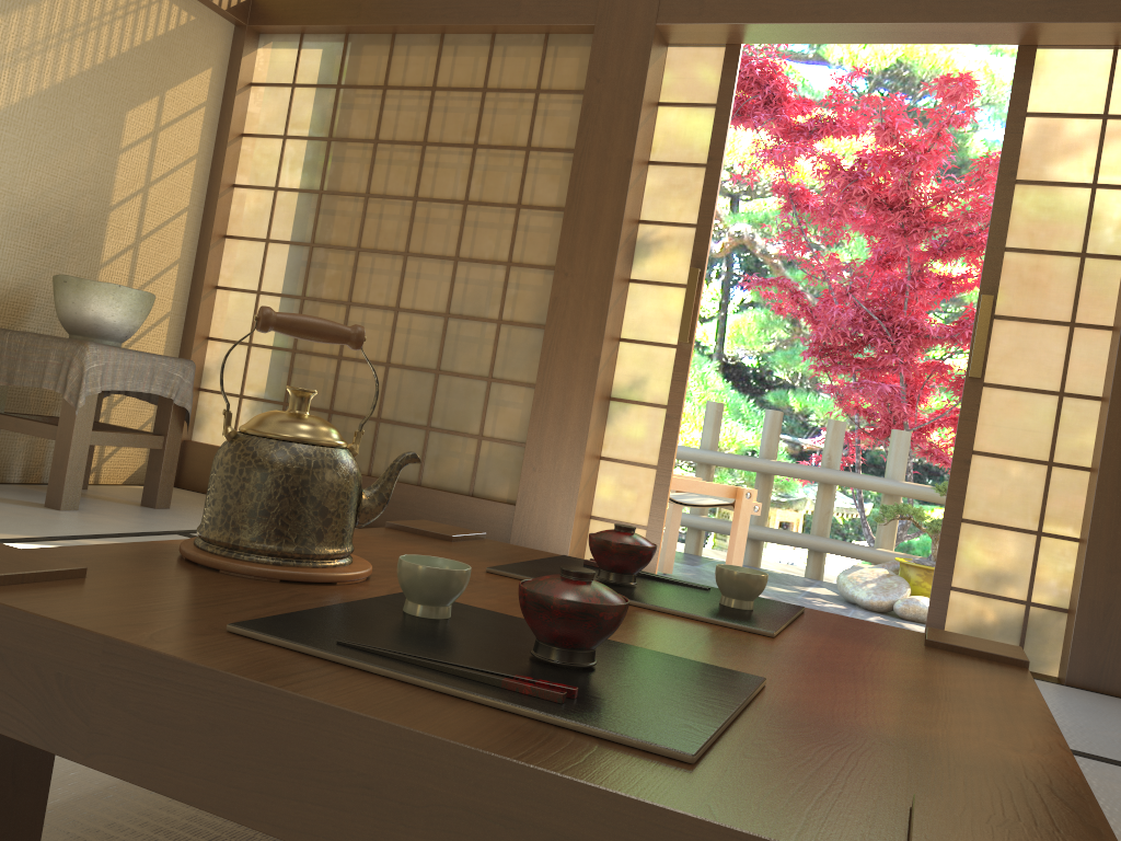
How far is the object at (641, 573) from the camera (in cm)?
151.2
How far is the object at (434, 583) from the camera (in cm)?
97.3
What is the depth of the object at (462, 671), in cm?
76.3
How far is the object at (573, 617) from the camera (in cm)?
86.5
